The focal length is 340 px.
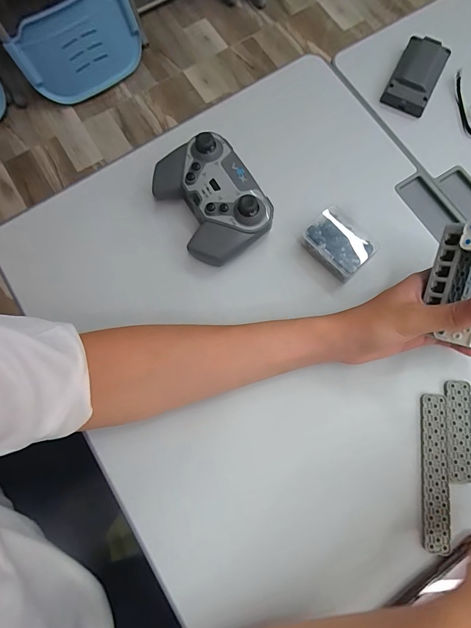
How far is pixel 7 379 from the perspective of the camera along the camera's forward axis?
0.265 meters

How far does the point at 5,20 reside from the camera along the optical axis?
48.85 inches

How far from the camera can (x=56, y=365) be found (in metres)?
0.290

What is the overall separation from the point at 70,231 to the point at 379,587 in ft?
1.705

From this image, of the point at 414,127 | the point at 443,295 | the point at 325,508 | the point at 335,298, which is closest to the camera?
the point at 443,295

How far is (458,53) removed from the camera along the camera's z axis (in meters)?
0.433

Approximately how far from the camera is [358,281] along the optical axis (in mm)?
388

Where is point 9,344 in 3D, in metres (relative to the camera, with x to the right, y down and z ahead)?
(-0.162, 0.024, 0.266)

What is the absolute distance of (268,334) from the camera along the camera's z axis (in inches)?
12.60

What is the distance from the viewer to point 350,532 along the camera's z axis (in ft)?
1.047

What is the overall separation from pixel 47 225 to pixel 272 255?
28.0cm

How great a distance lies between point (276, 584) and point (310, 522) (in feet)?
0.210

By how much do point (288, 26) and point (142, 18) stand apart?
1.702ft

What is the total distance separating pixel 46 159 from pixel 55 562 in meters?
1.262

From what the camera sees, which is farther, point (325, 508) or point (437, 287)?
point (325, 508)

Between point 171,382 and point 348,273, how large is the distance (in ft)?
0.712

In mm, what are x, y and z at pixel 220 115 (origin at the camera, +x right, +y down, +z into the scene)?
(-15, -257, 463)

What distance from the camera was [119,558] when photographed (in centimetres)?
56.9

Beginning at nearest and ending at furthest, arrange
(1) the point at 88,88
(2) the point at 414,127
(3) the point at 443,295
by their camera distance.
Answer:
(3) the point at 443,295, (2) the point at 414,127, (1) the point at 88,88

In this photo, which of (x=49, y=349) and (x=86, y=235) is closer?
(x=49, y=349)

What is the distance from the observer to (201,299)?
39.8cm

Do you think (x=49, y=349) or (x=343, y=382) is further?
(x=343, y=382)

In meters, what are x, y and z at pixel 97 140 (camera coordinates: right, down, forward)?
(-0.493, -0.628, 1.341)
